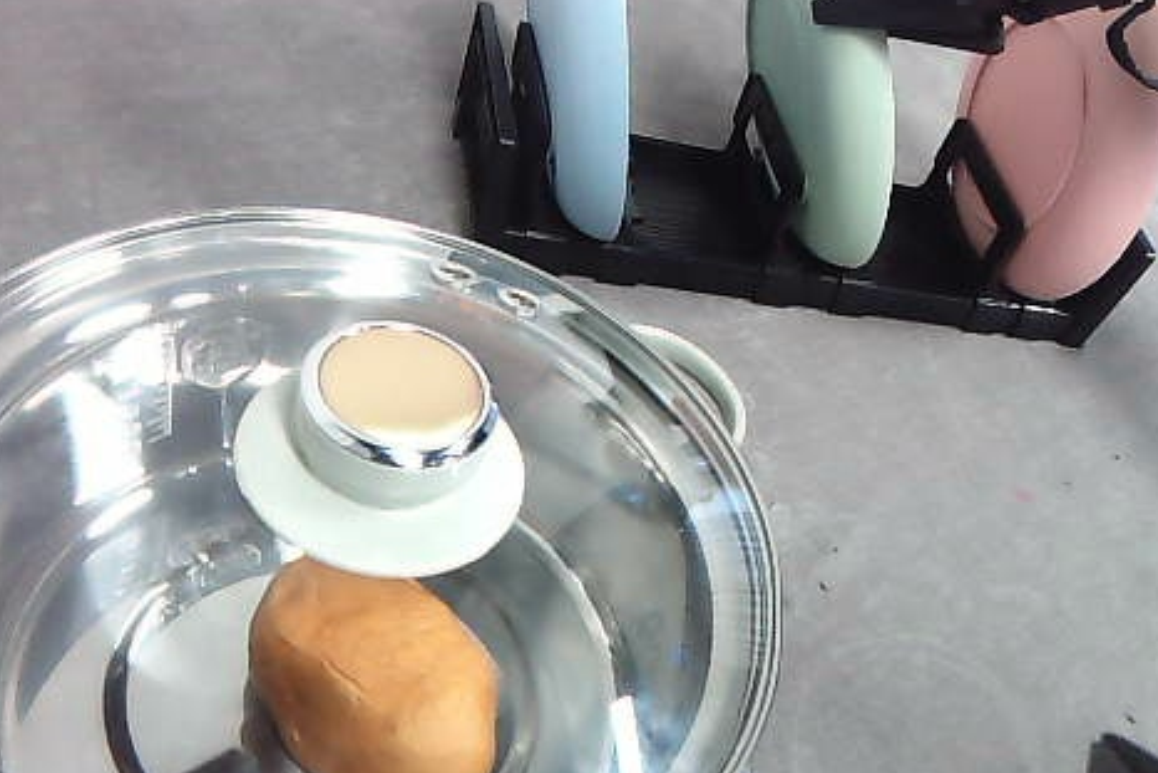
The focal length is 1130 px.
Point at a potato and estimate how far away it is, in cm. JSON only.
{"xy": [376, 689], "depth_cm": 32.5}
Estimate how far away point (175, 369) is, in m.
0.357
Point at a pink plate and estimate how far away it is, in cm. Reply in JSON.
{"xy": [1069, 142], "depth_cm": 63.1}
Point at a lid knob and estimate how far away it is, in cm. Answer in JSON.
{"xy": [391, 398], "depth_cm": 26.7}
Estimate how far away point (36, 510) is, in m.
0.331
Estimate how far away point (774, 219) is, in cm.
64.8
